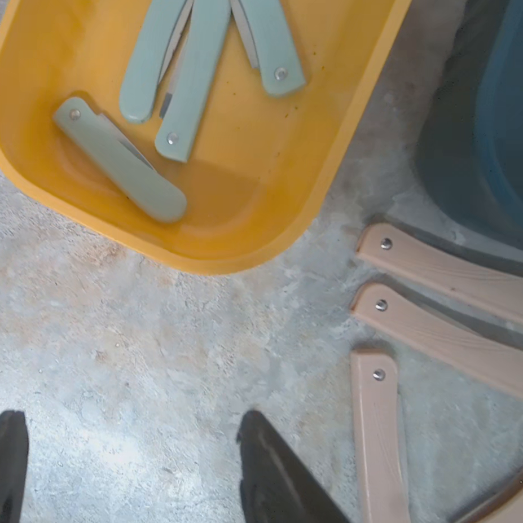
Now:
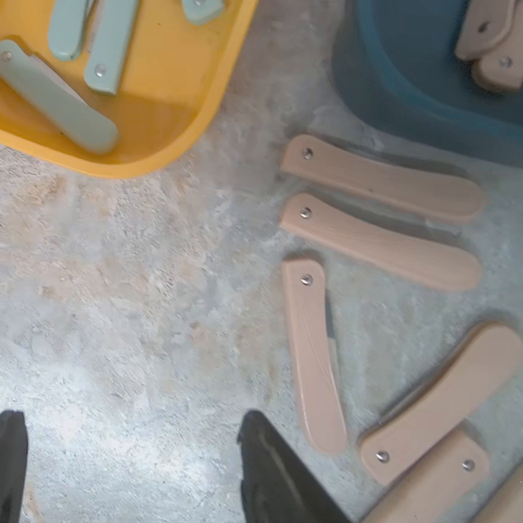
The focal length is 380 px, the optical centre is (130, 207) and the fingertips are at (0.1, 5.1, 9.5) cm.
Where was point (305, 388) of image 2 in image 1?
[370, 486]
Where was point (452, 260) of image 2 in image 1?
out of view
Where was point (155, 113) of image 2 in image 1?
[227, 185]
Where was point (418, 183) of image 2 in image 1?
[503, 287]
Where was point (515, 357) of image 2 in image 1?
out of view
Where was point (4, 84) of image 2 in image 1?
[69, 142]
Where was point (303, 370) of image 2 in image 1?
[370, 468]
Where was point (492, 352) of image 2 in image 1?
out of view
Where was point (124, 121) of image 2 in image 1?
[193, 191]
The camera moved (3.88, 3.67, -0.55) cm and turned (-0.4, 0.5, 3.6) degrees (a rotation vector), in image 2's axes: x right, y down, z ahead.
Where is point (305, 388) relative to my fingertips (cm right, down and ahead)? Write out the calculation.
Same point in image 1: (370, 486)
Lens distortion: small
With the camera's turn undone = (370, 486) rotated by (0.4, -0.5, -3.6) degrees = (381, 465)
Disparity in y = 465 - 388 = 77 px
Pixels from centre = 465 - 207 = 258 px
Depth = (focal length * move down - pixels from centre * move ahead) / disparity = (380 * 3.67 - 258 * (-0.55)) / 77 = (1394.6 - (-141.9)) / 77 = 1536.5 / 77 = 20.0 cm
Right of the camera ≈ 9.2 cm
Down from the camera ≈ 8.8 cm
From the fingertips = (right, down, depth) - fingertips = (9.2, 8.8, 20.0) - (0.1, 5.1, 9.5) = (9.1, 3.7, 10.5) cm
Between the fingers? no
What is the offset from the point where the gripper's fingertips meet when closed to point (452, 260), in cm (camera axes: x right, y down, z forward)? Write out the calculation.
Same point in image 1: out of view, so can't triangulate
Depth by eye ≈ 19.8 cm
Right of the camera ≈ 16.9 cm
Down from the camera ≈ 2.5 cm
From the fingertips = (right, down, depth) - fingertips = (16.9, 2.5, 19.8) - (0.1, 5.1, 9.5) = (16.8, -2.6, 10.3) cm
Between the fingers? no
